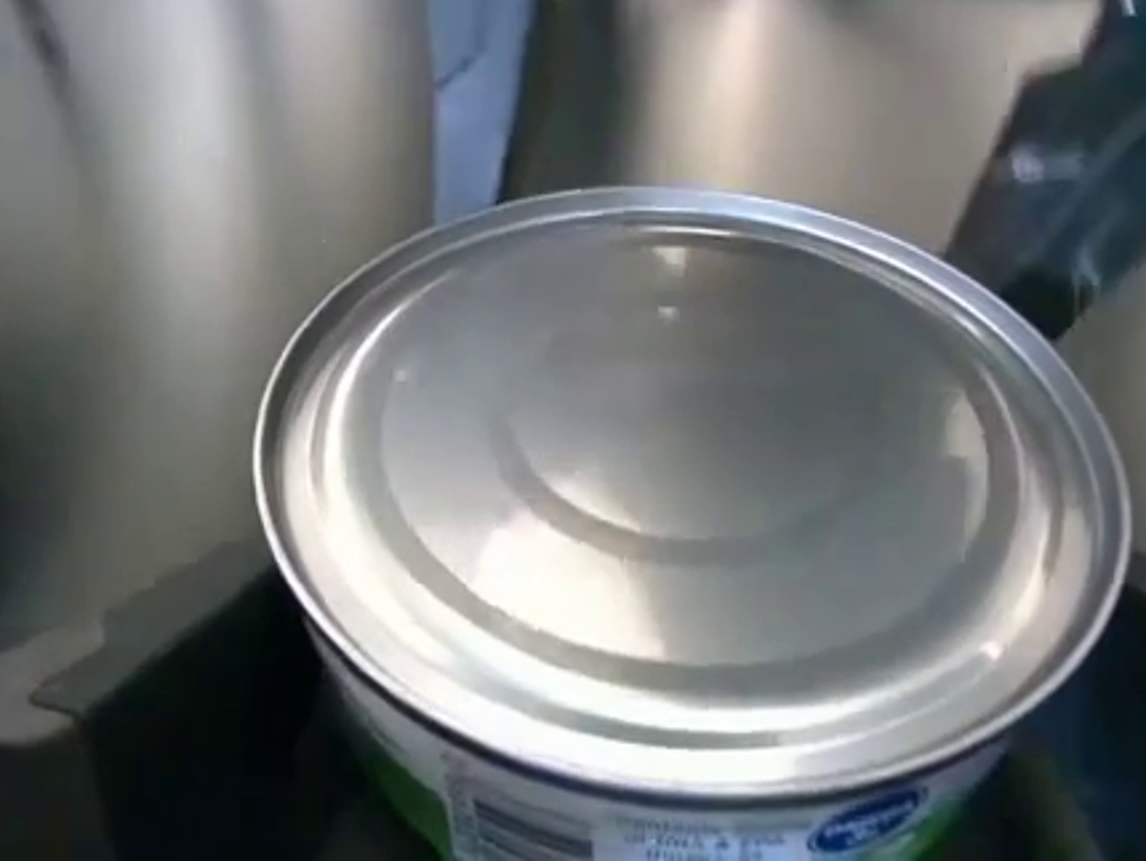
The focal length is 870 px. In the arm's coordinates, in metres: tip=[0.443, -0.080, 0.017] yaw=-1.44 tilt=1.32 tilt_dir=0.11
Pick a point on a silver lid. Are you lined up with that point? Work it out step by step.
Silver lid: at (688, 489)
Where the gripper would land if lowered vertically: (668, 539)
Offset right in the image ≈ -0.003 m
Offset up in the image ≈ -0.018 m (as if seen from straight overhead; perspective puts the point's pixel above the landing spot)
Image right, in the arm's axes = (cos(yaw), sin(yaw)) = (cos(-1.44), sin(-1.44)) = (0.130, -0.991)
Image up, in the arm's axes = (-sin(yaw), cos(yaw)) = (0.991, 0.130)
Move = offset right * image right + offset up * image up = -0.003 * (0.130, -0.991) + (-0.018) * (0.991, 0.130) = (-0.018, 0.001) m
New position = tip + move = (0.443, -0.080) + (-0.018, 0.001) = (0.425, -0.079) m
Distance to move = sqrt((-0.018)^2 + 0.001^2) = 0.018 m
Lined up (within 0.02 m)? 0.018 < 0.02, so yes
